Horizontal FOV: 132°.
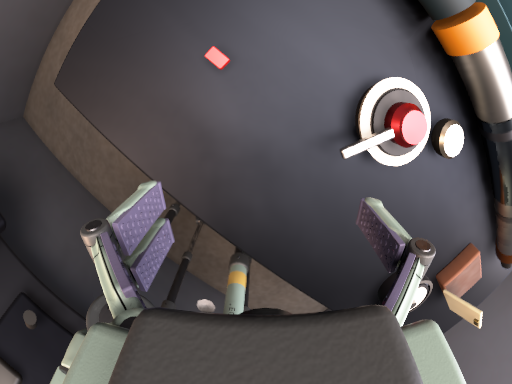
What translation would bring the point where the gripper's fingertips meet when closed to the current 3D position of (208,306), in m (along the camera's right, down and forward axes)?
(-0.010, 0.002, -0.108)

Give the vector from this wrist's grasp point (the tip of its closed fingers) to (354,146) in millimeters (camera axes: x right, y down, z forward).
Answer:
(114, -67, 113)

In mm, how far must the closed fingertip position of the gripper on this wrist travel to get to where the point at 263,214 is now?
219

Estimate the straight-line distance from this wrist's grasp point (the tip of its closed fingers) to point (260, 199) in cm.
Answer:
20.7

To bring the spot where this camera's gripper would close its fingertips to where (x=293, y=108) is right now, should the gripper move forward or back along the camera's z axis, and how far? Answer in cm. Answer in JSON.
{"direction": "forward", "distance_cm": 14.9}

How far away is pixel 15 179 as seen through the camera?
75.7cm

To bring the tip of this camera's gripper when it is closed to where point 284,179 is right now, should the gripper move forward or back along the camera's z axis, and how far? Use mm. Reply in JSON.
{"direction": "forward", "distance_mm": 192}

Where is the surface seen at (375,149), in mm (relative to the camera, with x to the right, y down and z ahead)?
(164, -58, 271)

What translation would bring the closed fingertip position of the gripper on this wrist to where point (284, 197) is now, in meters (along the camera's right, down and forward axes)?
(0.039, -0.004, 0.205)

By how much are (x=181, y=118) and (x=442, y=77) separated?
1.401 feet

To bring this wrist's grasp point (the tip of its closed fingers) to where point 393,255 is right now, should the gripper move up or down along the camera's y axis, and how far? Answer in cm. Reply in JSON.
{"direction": "down", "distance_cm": 1.7}

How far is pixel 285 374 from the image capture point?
0.048 ft

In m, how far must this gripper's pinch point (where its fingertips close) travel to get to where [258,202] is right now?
0.209

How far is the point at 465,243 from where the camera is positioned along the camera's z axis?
388mm

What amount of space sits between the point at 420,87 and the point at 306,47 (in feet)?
0.637

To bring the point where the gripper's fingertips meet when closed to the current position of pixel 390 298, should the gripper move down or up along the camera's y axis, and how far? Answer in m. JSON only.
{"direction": "down", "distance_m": 0.023}

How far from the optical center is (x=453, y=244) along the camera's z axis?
0.387m

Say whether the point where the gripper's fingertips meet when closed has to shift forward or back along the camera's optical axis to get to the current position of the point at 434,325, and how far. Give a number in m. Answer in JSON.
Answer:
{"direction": "back", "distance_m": 0.100}

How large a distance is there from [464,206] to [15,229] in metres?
1.738

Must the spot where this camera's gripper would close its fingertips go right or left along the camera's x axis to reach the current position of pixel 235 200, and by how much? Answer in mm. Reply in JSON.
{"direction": "left", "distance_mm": 36}
